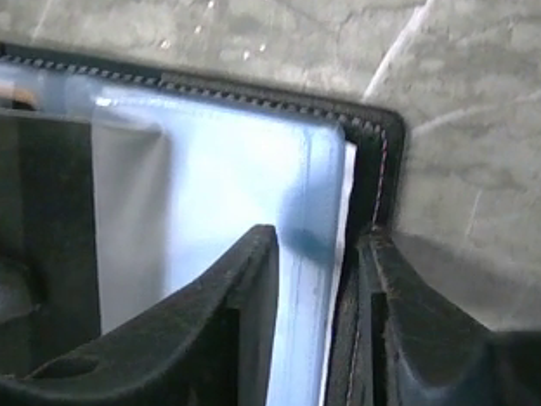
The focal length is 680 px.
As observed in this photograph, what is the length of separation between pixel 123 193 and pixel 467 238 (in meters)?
0.08

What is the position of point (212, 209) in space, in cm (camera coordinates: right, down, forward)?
(-1.3, 0.1, 16.6)

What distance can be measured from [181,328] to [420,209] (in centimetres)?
7.7

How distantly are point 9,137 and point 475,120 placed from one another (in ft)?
0.36

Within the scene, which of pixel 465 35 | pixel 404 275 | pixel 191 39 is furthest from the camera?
pixel 191 39

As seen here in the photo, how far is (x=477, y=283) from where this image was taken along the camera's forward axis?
0.15m

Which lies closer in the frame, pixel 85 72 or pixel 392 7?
pixel 392 7

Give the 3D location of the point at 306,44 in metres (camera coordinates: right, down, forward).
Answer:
(0.008, -0.035, 0.149)

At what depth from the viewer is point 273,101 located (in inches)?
6.09

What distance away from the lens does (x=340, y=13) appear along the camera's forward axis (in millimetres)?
143

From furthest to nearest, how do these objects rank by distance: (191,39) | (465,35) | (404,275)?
1. (191,39)
2. (465,35)
3. (404,275)

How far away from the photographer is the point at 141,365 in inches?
3.15

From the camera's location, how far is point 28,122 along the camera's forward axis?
16.6 centimetres

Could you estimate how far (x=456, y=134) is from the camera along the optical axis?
0.14m

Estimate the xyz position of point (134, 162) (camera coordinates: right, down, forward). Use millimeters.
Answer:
(-32, -10, 166)

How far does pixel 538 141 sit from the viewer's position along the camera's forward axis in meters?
0.14

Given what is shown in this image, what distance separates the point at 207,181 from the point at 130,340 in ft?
0.25

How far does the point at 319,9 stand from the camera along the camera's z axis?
0.14 metres

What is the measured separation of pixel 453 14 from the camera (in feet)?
0.44

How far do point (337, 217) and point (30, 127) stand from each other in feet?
0.25

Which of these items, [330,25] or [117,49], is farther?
[117,49]

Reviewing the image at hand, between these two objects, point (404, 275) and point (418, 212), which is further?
point (418, 212)

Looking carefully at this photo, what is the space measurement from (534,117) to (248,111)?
0.205ft
